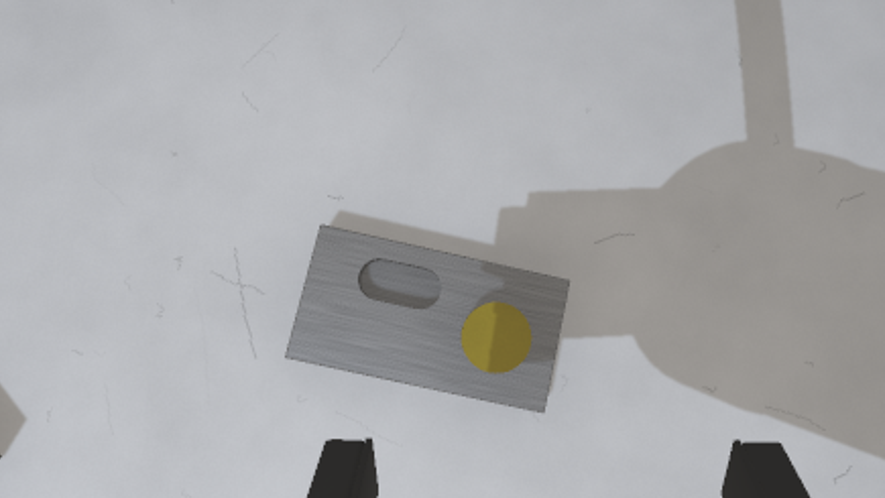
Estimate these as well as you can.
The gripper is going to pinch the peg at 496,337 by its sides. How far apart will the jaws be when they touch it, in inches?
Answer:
1 in
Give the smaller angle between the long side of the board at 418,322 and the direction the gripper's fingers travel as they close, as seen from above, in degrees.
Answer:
12°
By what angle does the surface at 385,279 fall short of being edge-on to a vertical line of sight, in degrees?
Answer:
90°
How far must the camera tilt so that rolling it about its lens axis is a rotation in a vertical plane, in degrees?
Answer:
83°
